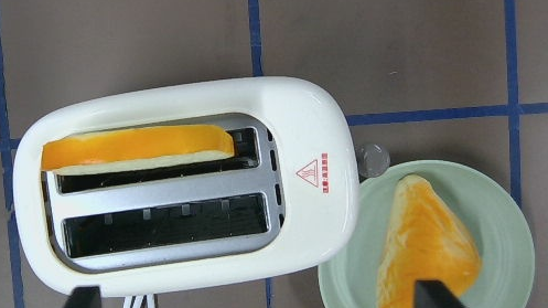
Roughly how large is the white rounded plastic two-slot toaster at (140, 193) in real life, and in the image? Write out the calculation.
True span: about 21.7 cm
Opposite edges: (16, 211), (355, 162)
Apparent span = sqrt((355 - 16)^2 + (211 - 162)^2) = 343 px
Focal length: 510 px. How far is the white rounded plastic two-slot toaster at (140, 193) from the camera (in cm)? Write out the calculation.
Depth = focal length * true span / apparent span = 510 * 21.7 / 343 = 32.3 cm
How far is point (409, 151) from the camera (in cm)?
48.6
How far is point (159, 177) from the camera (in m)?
0.335
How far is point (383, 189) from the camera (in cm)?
48.0
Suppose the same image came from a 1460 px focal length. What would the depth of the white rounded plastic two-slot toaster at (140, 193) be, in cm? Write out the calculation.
Depth = focal length * true span / apparent span = 1460 * 21.7 / 343 = 92.4 cm
